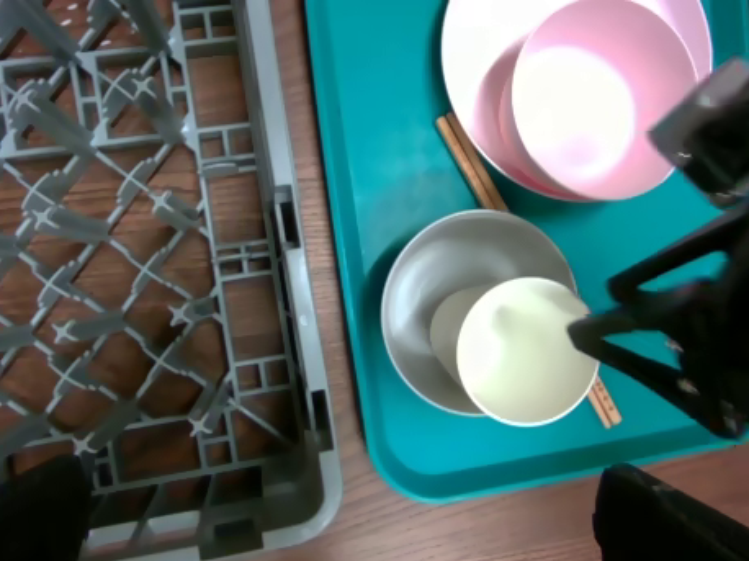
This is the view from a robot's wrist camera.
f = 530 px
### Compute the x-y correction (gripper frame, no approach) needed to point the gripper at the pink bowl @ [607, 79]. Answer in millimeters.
The gripper should go 178 millimeters right and 47 millimeters up.

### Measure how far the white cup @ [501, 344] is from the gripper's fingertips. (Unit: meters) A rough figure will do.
approx 0.19 meters

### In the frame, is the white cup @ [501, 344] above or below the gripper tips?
In the frame, the white cup @ [501, 344] is above the gripper tips.

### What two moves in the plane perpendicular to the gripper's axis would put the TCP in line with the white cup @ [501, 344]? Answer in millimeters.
The alignment correction needed for the white cup @ [501, 344] in gripper coordinates is 79 millimeters right and 68 millimeters down.

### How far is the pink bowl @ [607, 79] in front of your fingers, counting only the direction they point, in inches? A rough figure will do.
12 inches or so.

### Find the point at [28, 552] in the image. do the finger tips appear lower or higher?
In the image, the finger tips appear higher than the point at [28, 552].

